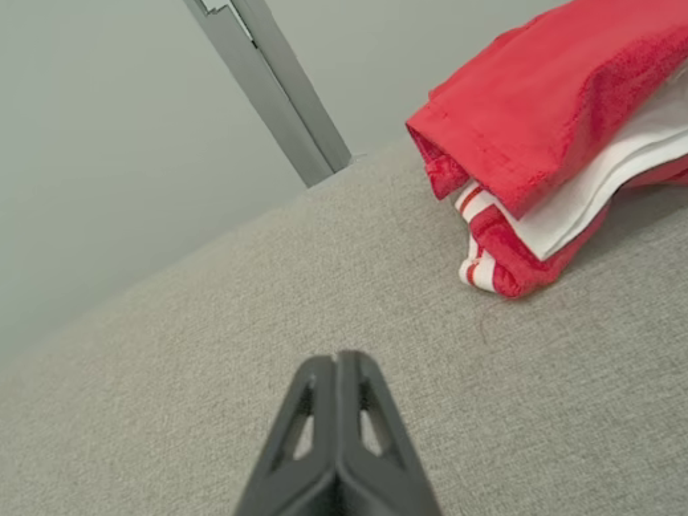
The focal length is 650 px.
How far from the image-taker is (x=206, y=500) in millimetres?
267

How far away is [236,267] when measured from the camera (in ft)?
1.394

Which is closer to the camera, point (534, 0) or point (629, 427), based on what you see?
point (629, 427)

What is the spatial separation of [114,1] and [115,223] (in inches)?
10.15

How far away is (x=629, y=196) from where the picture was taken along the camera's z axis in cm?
28.3

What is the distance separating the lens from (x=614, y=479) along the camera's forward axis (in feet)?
0.643

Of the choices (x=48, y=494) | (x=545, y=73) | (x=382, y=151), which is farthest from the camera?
(x=382, y=151)

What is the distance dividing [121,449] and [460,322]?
0.185 meters

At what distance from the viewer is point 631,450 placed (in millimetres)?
200

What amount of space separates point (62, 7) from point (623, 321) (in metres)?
0.661

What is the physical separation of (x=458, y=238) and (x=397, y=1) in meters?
0.470

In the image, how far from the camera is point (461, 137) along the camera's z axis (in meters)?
0.292

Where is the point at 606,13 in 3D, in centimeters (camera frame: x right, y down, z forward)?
(11.0, -10.1, 28.7)

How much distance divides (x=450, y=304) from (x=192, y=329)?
17.0 cm

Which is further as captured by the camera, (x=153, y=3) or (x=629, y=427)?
(x=153, y=3)

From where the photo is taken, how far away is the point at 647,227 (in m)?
0.265

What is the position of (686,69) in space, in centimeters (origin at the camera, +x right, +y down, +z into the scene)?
(12.1, -6.6, 24.1)

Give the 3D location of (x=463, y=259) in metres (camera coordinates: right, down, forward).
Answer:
(0.055, 0.001, 0.305)

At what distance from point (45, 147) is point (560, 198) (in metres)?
0.669

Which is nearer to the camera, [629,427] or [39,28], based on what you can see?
[629,427]

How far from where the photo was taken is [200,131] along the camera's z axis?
0.763 meters

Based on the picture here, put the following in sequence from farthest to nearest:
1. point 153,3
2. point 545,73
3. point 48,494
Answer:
1. point 153,3
2. point 48,494
3. point 545,73

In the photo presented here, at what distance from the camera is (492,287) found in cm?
27.2
